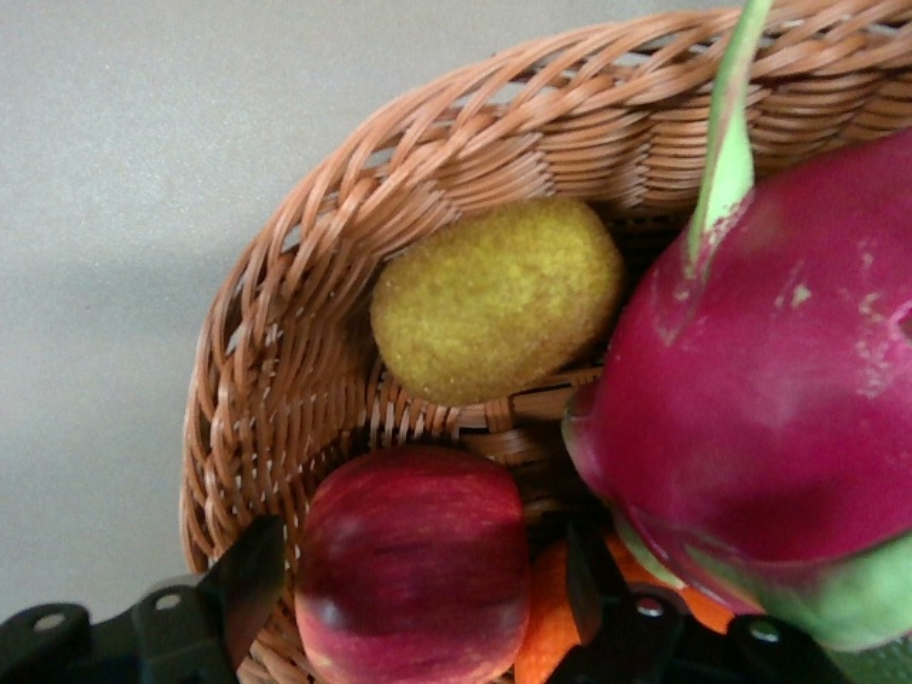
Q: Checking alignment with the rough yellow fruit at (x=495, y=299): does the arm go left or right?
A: right
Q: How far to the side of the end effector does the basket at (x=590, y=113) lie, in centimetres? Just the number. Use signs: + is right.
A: +3.9
